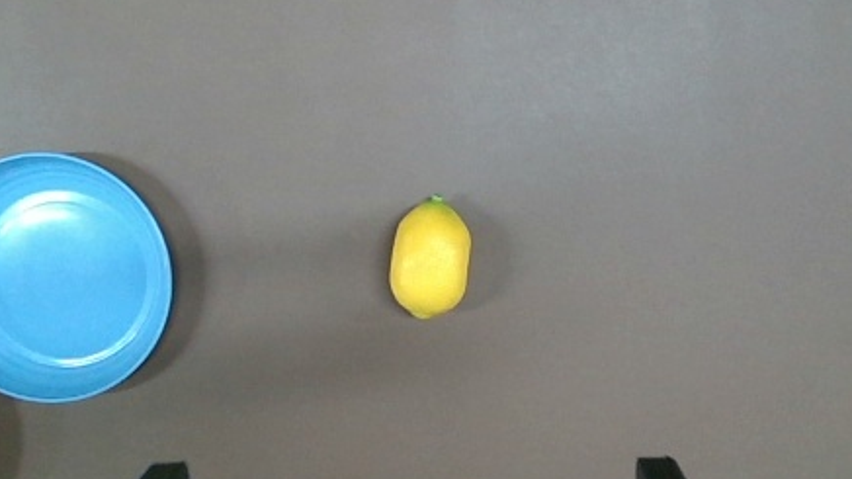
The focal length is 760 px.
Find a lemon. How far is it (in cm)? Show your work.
Position in the image: (432, 257)
Endpoints: (430, 198), (430, 317)
Size in the image = 317 - 198 = 119 px
Real size ≈ 8.9 cm
Depth = focal length · real size / size in the image = 760 · 8.9 / 119 = 56.8 cm
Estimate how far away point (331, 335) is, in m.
0.612
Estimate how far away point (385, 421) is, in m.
0.617
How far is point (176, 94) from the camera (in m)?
0.598
